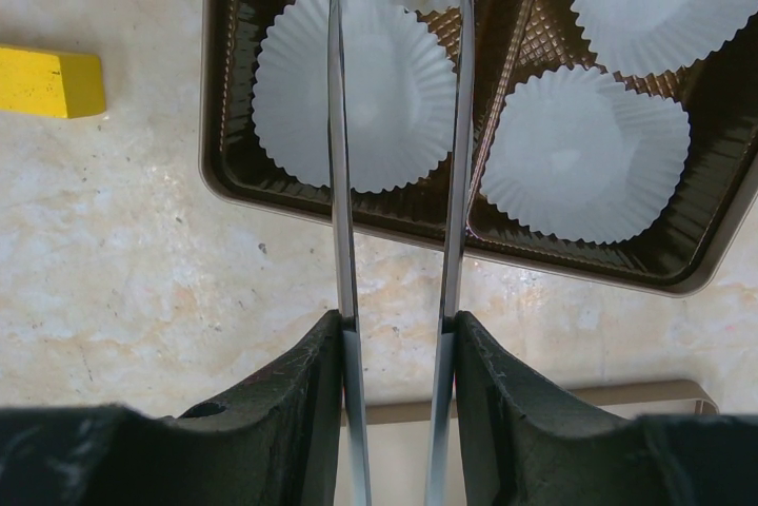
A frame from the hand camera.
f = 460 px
What is the depth value of the tray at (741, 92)? No need to be exact.
0.17 m
What depth would a depth sensor at the camera report for the yellow block? No need to be exact.
0.18 m
left/right distance from the fingertips to the tray
No need to be exact.
0.13 m right
